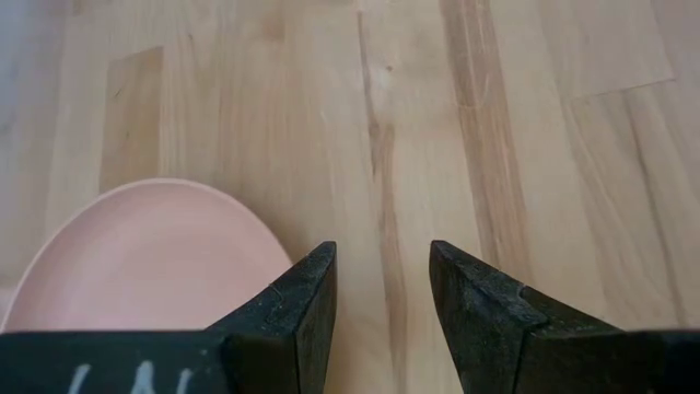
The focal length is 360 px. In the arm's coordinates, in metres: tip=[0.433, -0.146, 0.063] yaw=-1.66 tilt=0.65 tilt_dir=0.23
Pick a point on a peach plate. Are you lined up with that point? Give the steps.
Peach plate: pixel (164, 255)
Spot straight below the gripper: (406, 275)
Offset right in the picture ~ -0.143 m
Offset up in the picture ~ 0.013 m
Picture right, in the arm's axes = (cos(yaw), sin(yaw)) = (cos(-1.66), sin(-1.66)) = (-0.089, -0.996)
Picture up, in the arm's axes = (-sin(yaw), cos(yaw)) = (0.996, -0.089)
Move = offset right * picture right + offset up * picture up = -0.143 * (-0.089, -0.996) + 0.013 * (0.996, -0.089) = (0.026, 0.141) m
New position = tip + move = (0.433, -0.146) + (0.026, 0.141) = (0.459, -0.005) m
Length of the move = sqrt(0.026**2 + 0.141**2) = 0.143 m
Lined up (within 0.02 m)? 0.143 >= 0.02, so no
